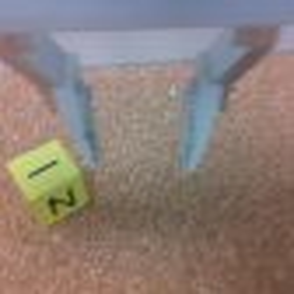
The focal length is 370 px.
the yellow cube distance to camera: 220 millimetres
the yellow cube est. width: 34 millimetres
